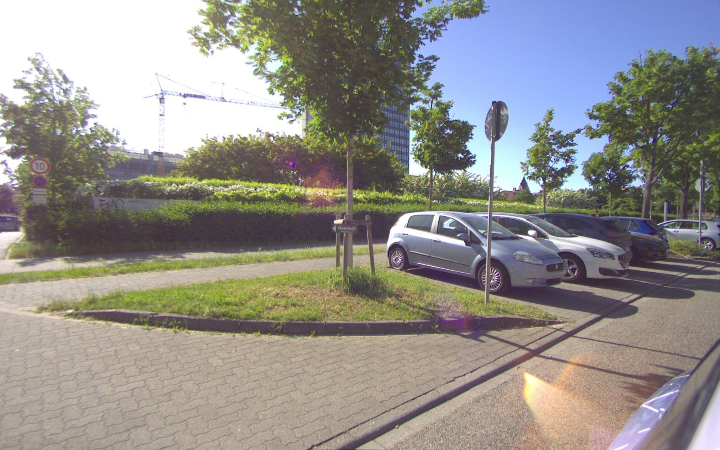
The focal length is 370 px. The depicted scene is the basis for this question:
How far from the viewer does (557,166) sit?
2018 centimetres

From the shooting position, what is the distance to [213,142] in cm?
2903

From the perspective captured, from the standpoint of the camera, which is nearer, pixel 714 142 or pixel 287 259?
pixel 287 259

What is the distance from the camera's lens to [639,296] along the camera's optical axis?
7228 millimetres

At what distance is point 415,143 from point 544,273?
888 cm

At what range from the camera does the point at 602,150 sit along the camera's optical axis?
26354mm

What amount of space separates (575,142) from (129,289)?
20774 mm

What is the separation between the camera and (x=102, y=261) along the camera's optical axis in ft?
28.4

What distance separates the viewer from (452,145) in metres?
12.6

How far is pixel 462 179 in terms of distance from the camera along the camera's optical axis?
158ft

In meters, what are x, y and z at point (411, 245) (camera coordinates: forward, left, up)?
(8.75, -1.31, -0.57)

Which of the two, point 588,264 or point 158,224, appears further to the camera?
point 158,224

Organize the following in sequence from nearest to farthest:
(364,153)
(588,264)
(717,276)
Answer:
(588,264)
(717,276)
(364,153)

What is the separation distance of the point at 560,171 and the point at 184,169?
85.1 feet

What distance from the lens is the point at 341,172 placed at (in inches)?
1256

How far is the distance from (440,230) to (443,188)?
3973cm

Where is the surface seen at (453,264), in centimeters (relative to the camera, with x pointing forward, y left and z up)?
(787, -207, -89)

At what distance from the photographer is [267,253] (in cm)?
1064

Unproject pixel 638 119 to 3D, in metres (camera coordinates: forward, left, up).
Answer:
(17.44, -13.25, 4.58)

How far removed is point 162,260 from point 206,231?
12.9ft

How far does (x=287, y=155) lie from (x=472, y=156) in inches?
751

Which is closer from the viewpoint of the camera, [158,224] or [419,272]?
[419,272]

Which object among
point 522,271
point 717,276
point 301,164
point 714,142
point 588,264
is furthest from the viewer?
point 301,164
